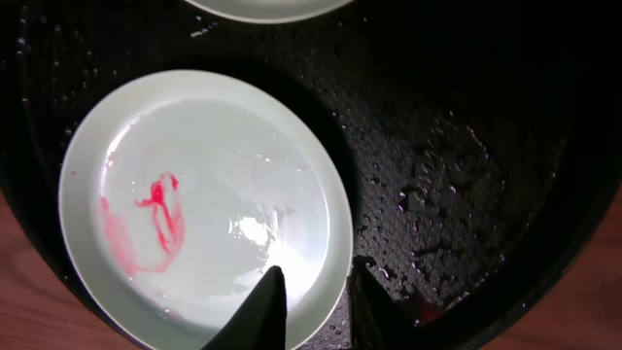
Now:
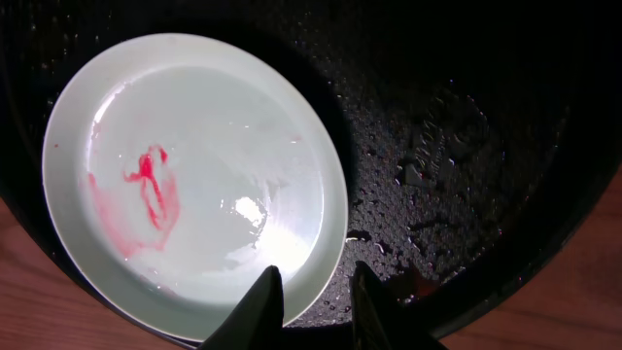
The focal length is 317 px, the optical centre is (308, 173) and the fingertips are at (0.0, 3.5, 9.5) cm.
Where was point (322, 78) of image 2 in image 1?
[327, 110]
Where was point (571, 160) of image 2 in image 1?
[569, 189]
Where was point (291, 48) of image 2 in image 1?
[298, 82]
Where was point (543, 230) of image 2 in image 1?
[545, 257]
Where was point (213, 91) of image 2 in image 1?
[223, 123]
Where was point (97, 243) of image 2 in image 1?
[108, 267]
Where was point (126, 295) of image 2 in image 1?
[135, 318]
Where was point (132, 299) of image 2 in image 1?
[141, 323]
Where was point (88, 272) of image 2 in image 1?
[99, 296]
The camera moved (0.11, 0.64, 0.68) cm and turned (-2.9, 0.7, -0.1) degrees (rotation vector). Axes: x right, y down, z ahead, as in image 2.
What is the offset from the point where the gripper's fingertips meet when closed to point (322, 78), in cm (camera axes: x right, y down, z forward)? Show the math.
Match in image 1: (327, 110)
Lens distortion: small
With the camera's turn undone = (327, 110) rotated by (2.9, -0.7, 0.1) degrees = (323, 93)
Parallax in y = 93 - 78 = 15 px
Pixels from centre = 93 - 173 = -80 px
Depth = (focal length * move down - pixels from centre * move ahead) / parallax = (317 * 0.64 - (-80) * 0.68) / 15 = (202.88 - (-54.4)) / 15 = 257.28 / 15 = 17.2 cm
Right of the camera = (x - centre x) * depth / focal length = (322 - 308) * 17.2 / 317 = 0.8 cm
Down from the camera = (y - centre y) * depth / focal length = (78 - 173) * 17.2 / 317 = -5.2 cm
Offset = (right, down, depth) - fingertips = (0.8, -5.2, 17.2) - (0.0, 3.5, 9.5) = (0.8, -8.7, 7.7) cm
Between the fingers? no
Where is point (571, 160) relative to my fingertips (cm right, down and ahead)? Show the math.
Match in image 1: (569, 189)
Lens distortion: small
With the camera's turn undone = (569, 189) rotated by (2.9, -0.7, 0.1) degrees = (562, 173)
Parallax in y = 173 - 160 = 13 px
Pixels from centre = 173 - 173 = 0 px
Depth = (focal length * move down - pixels from centre * move ahead) / parallax = (317 * 0.64 - 0 * 0.68) / 13 = (202.88 - 0) / 13 = 202.88 / 13 = 15.6 cm
Right of the camera ~ 13.2 cm
Down from the camera ~ -0.6 cm
Offset = (right, down, depth) - fingertips = (13.2, -0.6, 15.6) - (0.0, 3.5, 9.5) = (13.2, -4.1, 6.1) cm
Between the fingers? no
